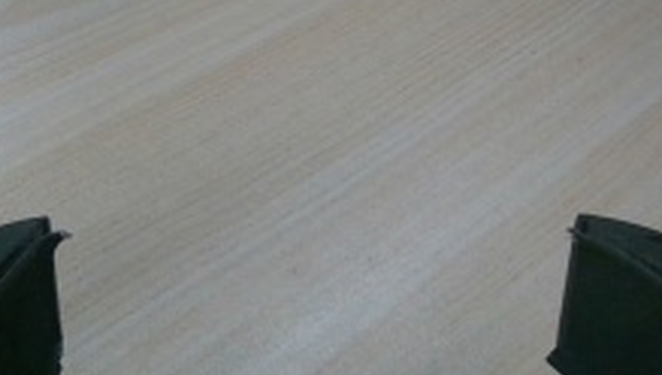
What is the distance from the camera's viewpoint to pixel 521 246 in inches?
5.83

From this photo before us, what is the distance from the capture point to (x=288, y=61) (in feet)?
0.586

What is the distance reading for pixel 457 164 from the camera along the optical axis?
6.33 inches

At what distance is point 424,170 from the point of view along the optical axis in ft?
0.522

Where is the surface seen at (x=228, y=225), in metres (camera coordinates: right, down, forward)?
(-0.023, 0.008, 0.144)

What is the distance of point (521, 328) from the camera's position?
0.444 ft

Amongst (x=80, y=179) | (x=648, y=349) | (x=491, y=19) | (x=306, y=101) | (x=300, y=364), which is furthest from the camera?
(x=491, y=19)

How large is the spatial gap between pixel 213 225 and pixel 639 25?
5.44 inches

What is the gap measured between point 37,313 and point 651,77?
0.551 ft

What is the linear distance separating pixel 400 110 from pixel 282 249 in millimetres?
52

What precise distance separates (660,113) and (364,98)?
76mm

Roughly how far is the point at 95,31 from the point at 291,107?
0.204 feet

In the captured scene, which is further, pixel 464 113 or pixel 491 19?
pixel 491 19

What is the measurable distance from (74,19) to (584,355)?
0.158 metres

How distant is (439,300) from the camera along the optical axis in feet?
0.451

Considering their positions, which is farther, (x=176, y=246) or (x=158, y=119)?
(x=158, y=119)

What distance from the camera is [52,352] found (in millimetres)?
89

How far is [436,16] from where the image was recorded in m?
0.195

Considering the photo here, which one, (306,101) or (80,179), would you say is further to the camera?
(306,101)

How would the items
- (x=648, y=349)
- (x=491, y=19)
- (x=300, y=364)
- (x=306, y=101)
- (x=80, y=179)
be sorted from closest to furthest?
1. (x=648, y=349)
2. (x=300, y=364)
3. (x=80, y=179)
4. (x=306, y=101)
5. (x=491, y=19)

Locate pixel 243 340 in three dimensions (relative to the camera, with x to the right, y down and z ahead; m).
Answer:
(-0.018, 0.030, 0.128)

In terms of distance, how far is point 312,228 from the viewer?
14.6 cm

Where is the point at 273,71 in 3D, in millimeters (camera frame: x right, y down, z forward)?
(-16, -31, 176)
